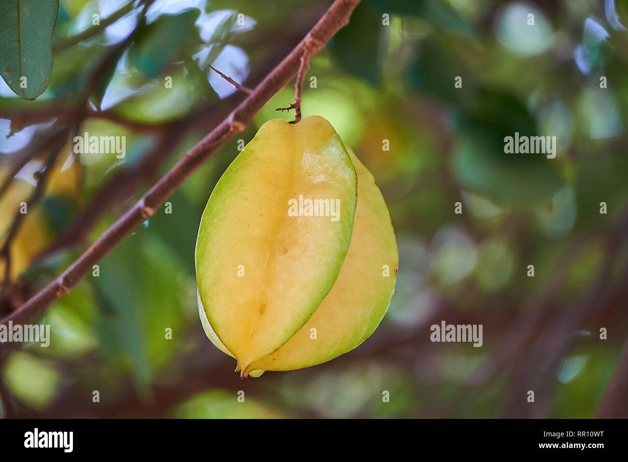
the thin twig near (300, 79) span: 1.3 inches
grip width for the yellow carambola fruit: 3.1 inches
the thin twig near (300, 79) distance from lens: 13.2 inches
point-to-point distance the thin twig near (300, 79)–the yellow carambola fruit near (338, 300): 3.5 inches
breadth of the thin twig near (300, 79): 0.1 inches
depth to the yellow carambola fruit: 12.5 inches
